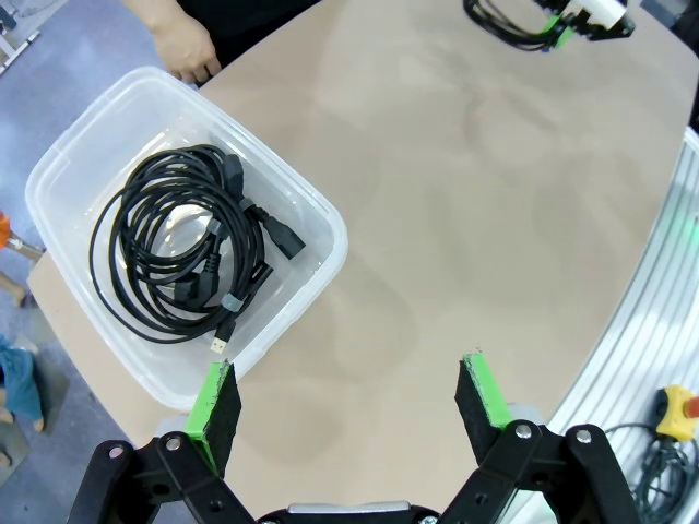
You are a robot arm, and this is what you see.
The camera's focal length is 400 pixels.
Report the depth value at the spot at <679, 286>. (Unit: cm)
55
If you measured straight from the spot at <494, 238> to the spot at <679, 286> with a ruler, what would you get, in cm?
47
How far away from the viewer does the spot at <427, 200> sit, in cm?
44
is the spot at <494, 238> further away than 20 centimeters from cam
yes
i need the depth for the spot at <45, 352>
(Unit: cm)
127
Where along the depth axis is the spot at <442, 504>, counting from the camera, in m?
0.35
